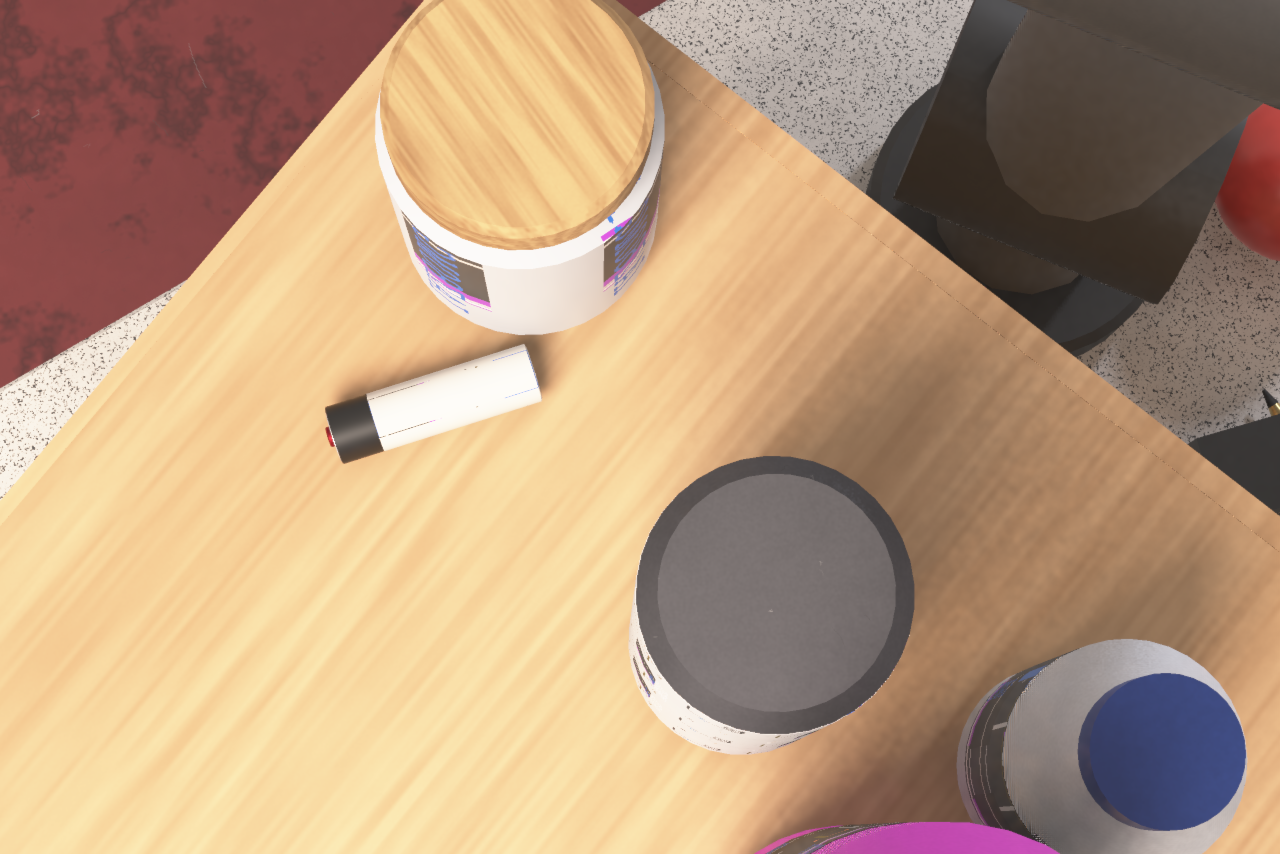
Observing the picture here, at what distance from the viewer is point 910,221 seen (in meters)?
1.08

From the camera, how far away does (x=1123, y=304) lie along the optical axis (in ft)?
3.54

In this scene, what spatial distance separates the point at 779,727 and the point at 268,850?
0.17 m

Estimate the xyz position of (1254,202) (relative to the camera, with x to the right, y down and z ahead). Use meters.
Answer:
(0.245, -0.090, 1.066)

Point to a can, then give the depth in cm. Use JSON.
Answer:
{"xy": [768, 604], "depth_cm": 50.2}

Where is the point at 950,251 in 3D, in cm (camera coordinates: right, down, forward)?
(12.5, -7.1, 107.9)

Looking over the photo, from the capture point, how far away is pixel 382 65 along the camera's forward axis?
2.150ft

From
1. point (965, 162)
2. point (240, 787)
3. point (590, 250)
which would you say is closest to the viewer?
point (590, 250)

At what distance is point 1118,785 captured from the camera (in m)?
0.51

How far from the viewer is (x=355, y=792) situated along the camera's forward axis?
2.062 ft

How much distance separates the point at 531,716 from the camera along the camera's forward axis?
632mm

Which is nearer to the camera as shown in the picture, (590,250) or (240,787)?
(590,250)

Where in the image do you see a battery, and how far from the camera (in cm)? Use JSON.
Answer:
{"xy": [432, 404], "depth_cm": 62.8}

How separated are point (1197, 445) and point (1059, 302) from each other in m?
0.08

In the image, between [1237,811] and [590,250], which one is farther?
[1237,811]

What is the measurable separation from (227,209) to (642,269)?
52.43 inches

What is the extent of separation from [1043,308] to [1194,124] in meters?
0.35

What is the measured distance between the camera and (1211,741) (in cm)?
51.1

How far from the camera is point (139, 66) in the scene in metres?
1.96
